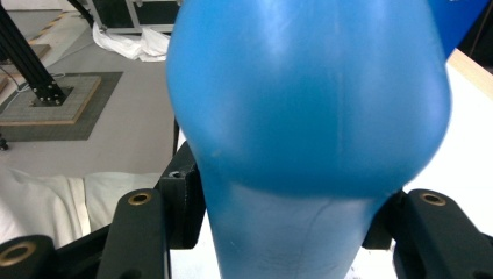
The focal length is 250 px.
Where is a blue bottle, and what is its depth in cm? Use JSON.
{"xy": [308, 84], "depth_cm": 4.0}
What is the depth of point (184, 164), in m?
0.081
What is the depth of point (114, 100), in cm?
146.0
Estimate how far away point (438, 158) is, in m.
0.331
